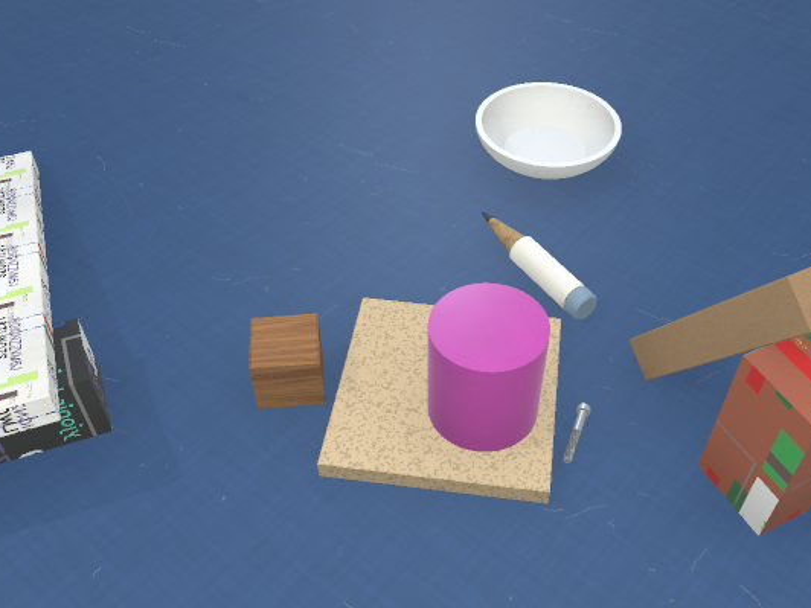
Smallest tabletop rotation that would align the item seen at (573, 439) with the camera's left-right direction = 68°
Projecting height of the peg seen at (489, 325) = 5.3 centimetres
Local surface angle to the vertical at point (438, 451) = 90°
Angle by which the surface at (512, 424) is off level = 90°
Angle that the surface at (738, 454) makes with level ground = 90°
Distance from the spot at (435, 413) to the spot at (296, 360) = 6.5 centimetres
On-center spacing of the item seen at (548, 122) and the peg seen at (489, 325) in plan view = 20.1 centimetres
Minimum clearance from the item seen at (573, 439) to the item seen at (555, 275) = 5.4 centimetres
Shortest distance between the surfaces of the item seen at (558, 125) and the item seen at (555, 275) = 3.3 centimetres
